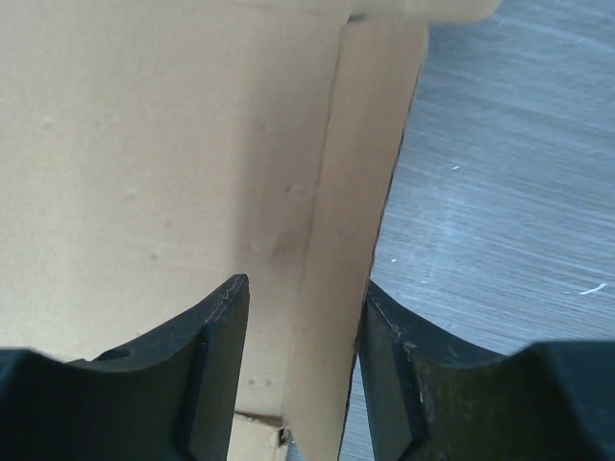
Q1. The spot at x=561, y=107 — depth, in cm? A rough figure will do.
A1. 17 cm.

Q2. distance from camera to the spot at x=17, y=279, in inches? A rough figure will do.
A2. 8 in.

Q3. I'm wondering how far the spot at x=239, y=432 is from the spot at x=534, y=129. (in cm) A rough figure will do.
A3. 24 cm.

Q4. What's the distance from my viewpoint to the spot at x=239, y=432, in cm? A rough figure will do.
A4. 24 cm.

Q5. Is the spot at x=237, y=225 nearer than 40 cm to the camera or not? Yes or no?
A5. Yes.

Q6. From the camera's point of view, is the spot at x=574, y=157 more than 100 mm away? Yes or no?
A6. Yes.

